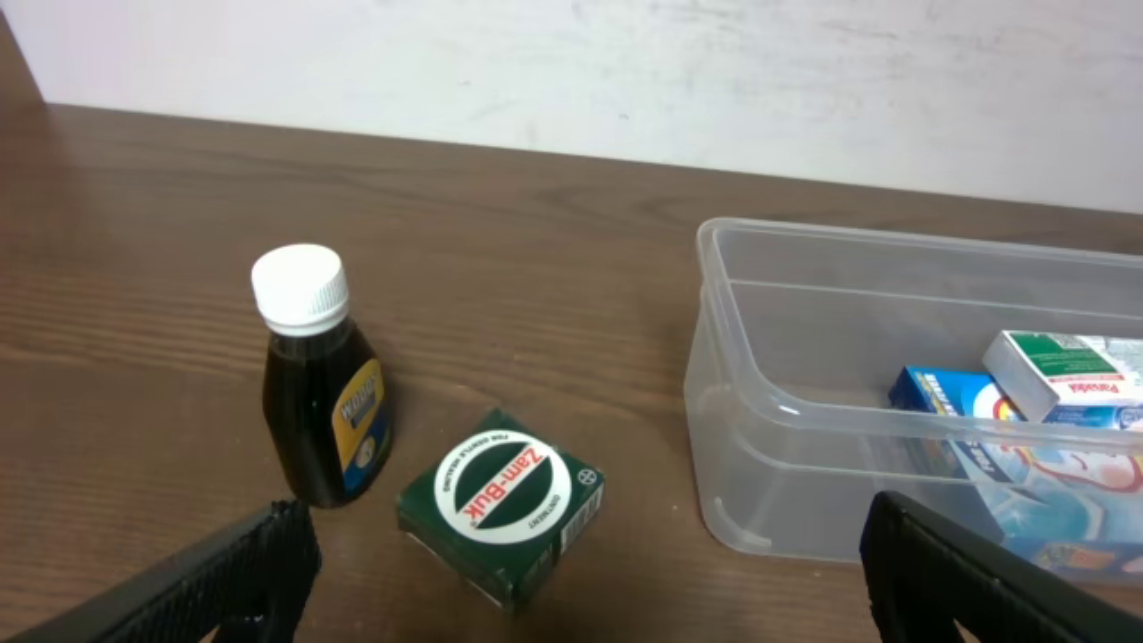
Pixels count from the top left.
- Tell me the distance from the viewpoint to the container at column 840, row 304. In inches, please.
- 12.2 in
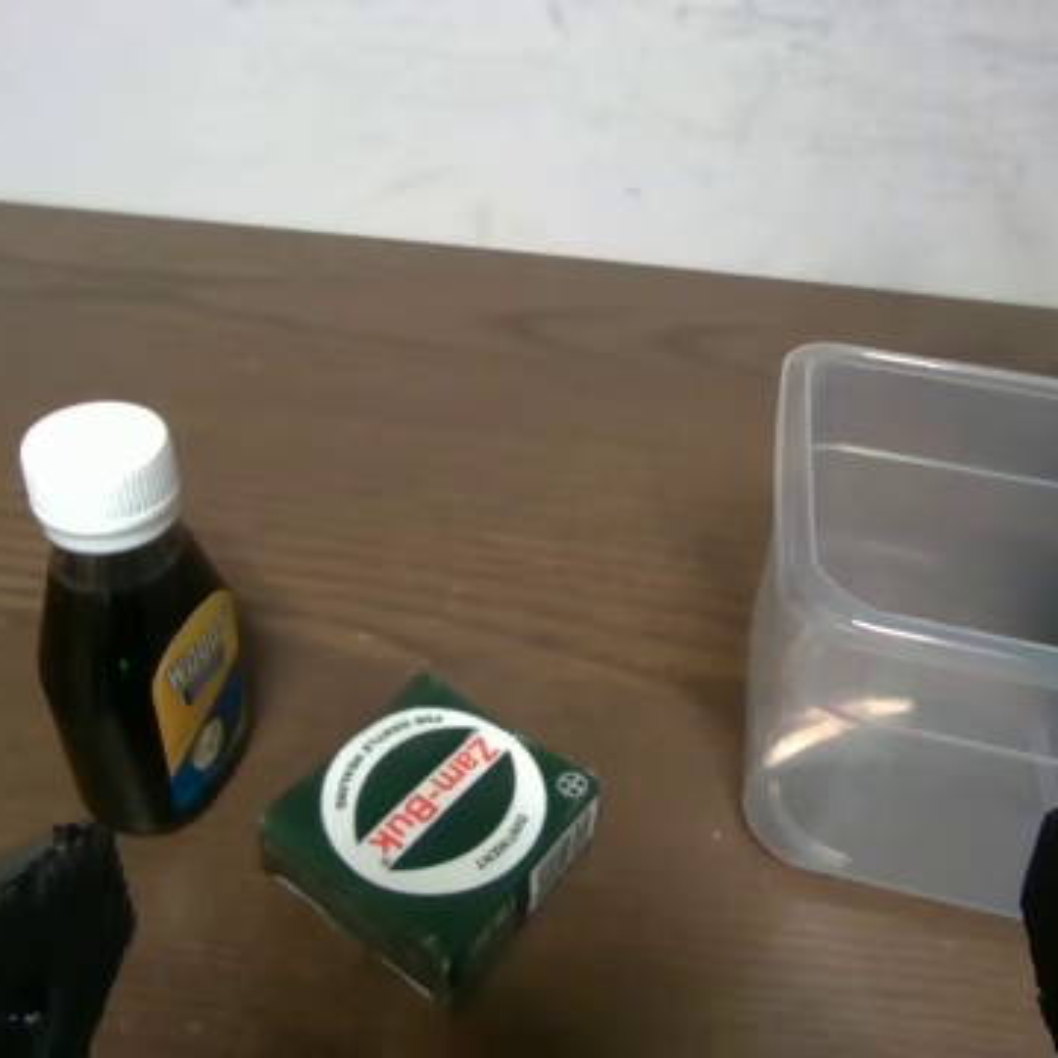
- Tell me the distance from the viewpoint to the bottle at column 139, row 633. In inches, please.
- 8.5 in
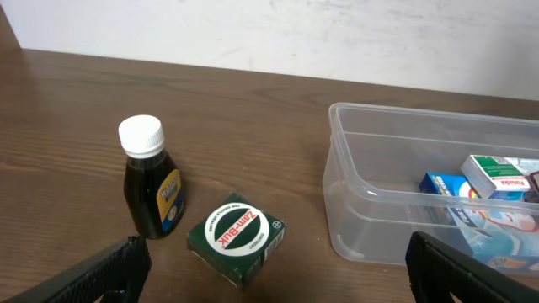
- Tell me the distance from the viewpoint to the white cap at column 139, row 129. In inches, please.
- 7.9 in
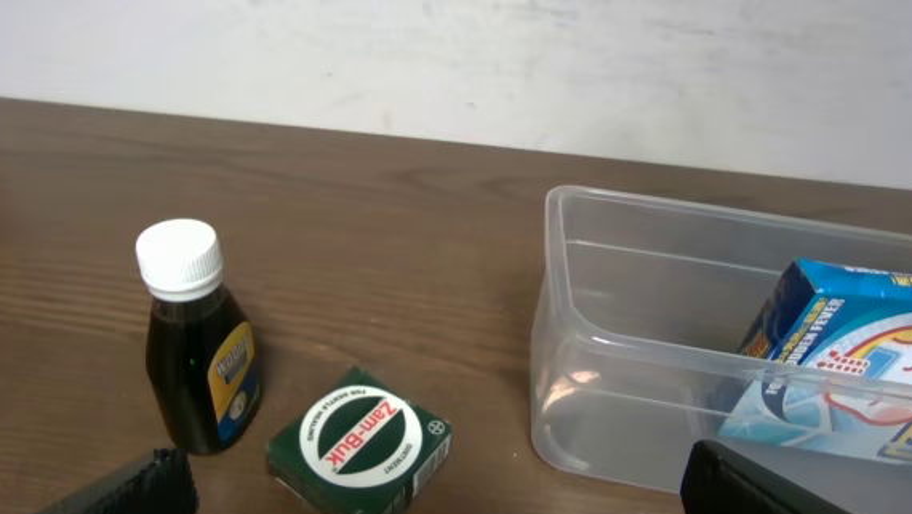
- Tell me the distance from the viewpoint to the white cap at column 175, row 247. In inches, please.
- 7.9 in
